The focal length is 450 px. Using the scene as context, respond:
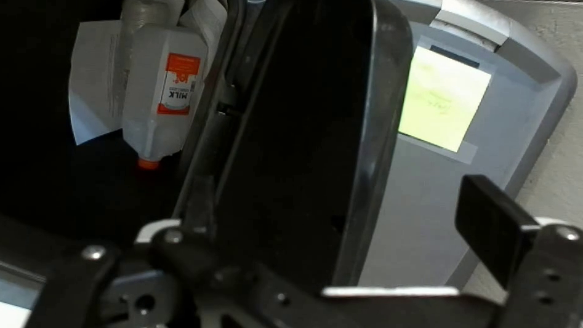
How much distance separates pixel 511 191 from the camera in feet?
1.539

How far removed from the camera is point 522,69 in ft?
1.443

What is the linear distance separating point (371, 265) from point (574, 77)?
0.870ft

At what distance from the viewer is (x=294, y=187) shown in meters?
0.322

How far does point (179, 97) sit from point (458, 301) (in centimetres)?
69.8

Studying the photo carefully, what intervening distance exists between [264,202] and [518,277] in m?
0.284

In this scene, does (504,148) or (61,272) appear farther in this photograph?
(504,148)

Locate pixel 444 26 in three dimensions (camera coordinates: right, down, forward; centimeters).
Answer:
(13.7, -12.5, 41.8)

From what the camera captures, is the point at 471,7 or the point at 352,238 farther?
the point at 471,7

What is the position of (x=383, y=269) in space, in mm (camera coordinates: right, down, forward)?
(93, 107, 472)

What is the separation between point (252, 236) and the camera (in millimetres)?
379

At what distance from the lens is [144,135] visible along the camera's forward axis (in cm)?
75.1

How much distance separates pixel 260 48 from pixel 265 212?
172 mm

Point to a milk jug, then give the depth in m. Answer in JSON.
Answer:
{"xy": [161, 83], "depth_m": 0.714}

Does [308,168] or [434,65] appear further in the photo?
[434,65]

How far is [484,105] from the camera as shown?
1.454ft

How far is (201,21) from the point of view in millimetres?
730

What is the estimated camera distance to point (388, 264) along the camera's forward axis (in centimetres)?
47.1
